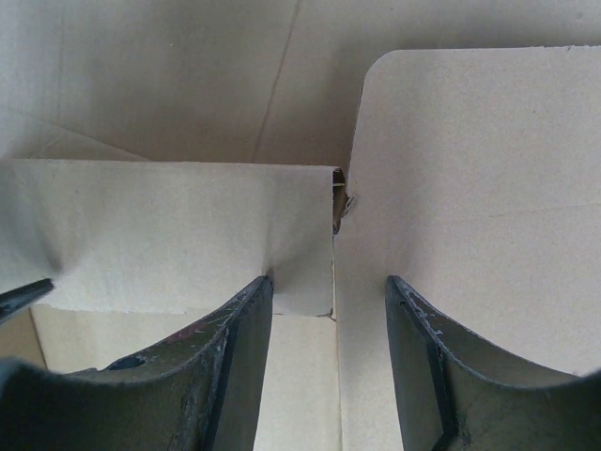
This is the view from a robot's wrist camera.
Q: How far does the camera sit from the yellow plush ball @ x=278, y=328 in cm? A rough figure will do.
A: Yellow plush ball not visible
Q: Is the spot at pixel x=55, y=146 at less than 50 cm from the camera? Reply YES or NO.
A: YES
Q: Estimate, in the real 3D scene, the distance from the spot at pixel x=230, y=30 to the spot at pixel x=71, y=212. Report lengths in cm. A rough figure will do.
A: 10
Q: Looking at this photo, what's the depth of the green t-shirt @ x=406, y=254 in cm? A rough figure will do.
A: Green t-shirt not found
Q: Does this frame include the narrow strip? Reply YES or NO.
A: YES
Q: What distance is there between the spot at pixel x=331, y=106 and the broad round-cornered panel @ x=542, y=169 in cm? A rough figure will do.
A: 10
